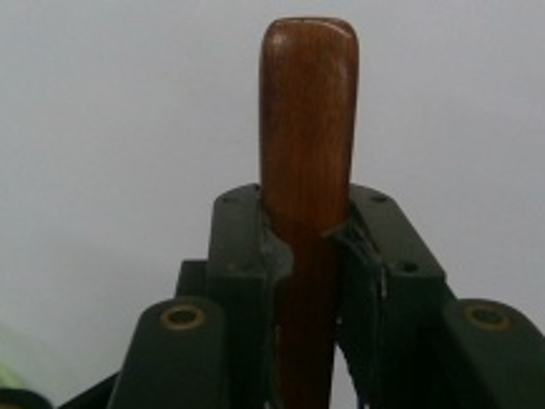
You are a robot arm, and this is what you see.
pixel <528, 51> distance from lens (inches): 9.3
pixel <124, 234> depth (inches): 7.6
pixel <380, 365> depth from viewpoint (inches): 3.0
